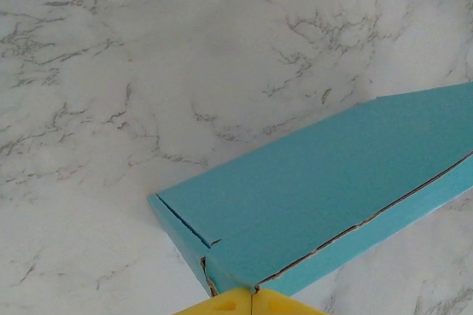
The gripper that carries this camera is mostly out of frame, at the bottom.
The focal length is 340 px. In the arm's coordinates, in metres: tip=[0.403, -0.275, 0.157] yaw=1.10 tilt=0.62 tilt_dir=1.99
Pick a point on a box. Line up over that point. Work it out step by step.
Box: at (335, 187)
Going straight down, the gripper lands at: (224, 284)
Offset right in the picture: about 0.050 m
Offset up in the picture: about 0.034 m
Picture right, in the arm's axes = (cos(yaw), sin(yaw)) = (cos(1.10), sin(1.10)) = (0.454, 0.891)
Picture up, in the arm's axes = (-sin(yaw), cos(yaw)) = (-0.891, 0.454)
Move = offset right * picture right + offset up * picture up = 0.050 * (0.454, 0.891) + 0.034 * (-0.891, 0.454) = (-0.008, 0.060) m
Goal = tip + move = (0.403, -0.275) + (-0.008, 0.060) = (0.395, -0.215) m
Distance to move = sqrt((-0.008)^2 + 0.060^2) = 0.061 m
Already lined up (within 0.02 m)? 0.061 >= 0.02, so no
